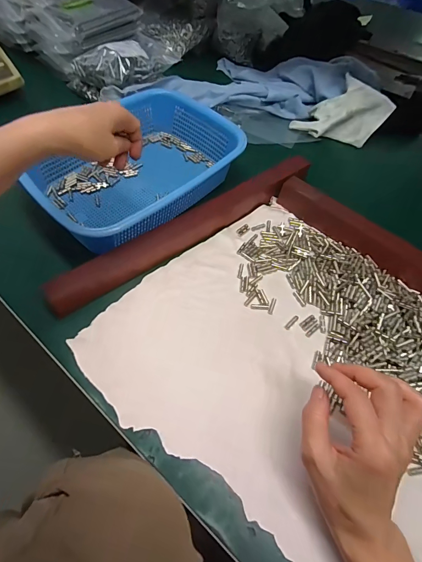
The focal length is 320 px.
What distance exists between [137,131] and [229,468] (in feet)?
1.12

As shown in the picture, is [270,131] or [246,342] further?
[270,131]

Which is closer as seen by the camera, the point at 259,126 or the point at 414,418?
the point at 414,418

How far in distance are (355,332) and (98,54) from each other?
1.953ft

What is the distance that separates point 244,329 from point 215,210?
16.7 centimetres

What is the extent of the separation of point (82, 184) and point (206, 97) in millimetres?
289

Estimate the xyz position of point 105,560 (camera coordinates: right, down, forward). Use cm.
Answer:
(-7.0, 18.0, 22.2)

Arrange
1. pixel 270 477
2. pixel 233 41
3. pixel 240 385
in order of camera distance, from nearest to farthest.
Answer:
pixel 270 477, pixel 240 385, pixel 233 41

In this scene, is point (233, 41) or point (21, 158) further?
point (233, 41)

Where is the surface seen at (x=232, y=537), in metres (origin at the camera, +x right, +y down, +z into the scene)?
(0.015, 0.202, 0.281)

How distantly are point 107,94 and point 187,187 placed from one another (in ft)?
0.94

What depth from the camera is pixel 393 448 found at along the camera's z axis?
245 mm

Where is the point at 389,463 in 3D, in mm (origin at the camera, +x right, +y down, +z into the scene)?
(116, 118, 238)

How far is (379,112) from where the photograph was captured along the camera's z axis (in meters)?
0.54

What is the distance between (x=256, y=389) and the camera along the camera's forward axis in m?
0.34

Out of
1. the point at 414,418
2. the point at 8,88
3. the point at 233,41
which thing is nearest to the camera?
the point at 414,418

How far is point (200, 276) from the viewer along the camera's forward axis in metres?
0.40

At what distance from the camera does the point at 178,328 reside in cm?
36.3

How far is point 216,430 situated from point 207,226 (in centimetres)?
24.4

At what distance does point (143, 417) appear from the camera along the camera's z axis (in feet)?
1.03

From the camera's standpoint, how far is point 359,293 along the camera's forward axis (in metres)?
0.40

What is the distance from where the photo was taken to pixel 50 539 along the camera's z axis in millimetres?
213

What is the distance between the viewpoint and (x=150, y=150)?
0.51 metres
